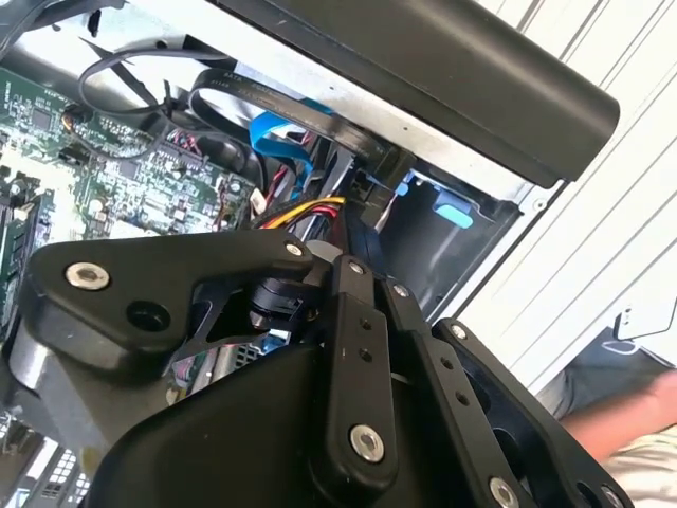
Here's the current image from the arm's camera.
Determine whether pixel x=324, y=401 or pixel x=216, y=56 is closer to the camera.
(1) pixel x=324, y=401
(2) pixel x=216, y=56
1
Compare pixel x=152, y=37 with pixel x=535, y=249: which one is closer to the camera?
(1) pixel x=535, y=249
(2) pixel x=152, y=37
2
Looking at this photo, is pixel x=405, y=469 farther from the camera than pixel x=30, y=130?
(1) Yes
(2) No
2
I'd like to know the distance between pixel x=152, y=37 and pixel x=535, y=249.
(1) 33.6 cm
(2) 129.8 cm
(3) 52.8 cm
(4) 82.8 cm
1
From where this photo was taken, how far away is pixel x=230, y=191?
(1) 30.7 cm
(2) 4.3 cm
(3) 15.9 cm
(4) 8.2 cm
1
